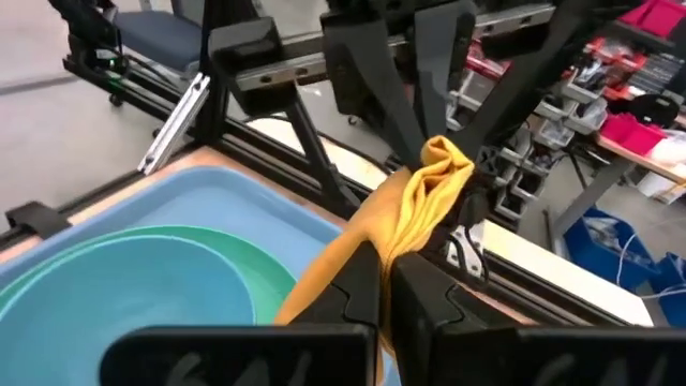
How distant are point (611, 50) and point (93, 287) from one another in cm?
204.7

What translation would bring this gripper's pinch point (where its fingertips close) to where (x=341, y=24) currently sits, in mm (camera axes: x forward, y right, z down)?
(69, -12, -107)

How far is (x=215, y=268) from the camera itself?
0.28 meters

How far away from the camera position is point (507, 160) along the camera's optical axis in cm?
192.0

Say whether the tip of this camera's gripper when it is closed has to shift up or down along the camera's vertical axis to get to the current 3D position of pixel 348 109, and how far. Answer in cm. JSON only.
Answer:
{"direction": "up", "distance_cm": 6.9}

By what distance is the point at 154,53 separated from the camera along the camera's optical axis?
1.57 m

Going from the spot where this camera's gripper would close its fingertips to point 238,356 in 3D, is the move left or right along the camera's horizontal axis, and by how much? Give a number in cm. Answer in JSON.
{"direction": "left", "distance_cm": 2.1}

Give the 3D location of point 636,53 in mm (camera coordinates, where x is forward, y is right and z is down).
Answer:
(1541, 1313, -637)

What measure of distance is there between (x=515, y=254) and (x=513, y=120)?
0.26m

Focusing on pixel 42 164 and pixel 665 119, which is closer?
pixel 42 164

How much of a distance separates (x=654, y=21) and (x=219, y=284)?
6.648 ft

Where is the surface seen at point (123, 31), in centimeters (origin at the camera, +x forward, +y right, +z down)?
(156.8, -101.0, -74.6)

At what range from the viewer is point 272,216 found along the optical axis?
0.45 metres

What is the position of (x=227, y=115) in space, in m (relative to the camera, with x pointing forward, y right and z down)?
(0.556, -0.188, -0.128)

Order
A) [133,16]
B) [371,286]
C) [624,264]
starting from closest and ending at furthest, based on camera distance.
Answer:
[371,286], [133,16], [624,264]

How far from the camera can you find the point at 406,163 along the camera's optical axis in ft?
0.56

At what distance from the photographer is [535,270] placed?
531 mm

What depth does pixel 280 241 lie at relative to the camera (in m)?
0.42

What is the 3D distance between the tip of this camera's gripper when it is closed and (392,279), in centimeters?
2.4

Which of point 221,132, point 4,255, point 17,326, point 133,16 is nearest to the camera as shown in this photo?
point 17,326

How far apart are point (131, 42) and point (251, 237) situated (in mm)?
1641

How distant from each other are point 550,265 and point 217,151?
0.56 meters

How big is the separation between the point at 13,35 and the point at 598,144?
11.026 feet

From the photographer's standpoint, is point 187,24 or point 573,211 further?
point 573,211

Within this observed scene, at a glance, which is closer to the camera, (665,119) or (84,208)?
(84,208)

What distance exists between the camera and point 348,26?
0.578 ft

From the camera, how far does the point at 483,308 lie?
0.06m
